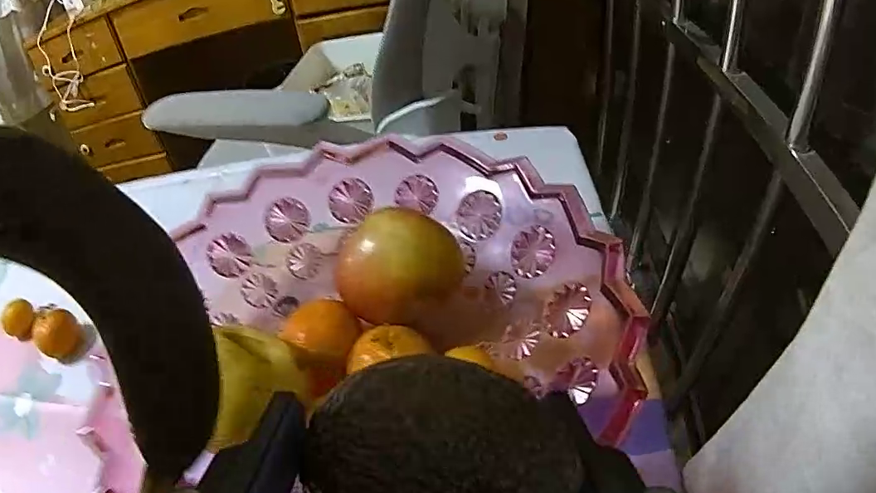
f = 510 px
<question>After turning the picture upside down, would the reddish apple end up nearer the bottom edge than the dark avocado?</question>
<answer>yes</answer>
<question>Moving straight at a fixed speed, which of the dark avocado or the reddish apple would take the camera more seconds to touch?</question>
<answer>the reddish apple</answer>
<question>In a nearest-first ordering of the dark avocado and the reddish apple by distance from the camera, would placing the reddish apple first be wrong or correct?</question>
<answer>wrong</answer>
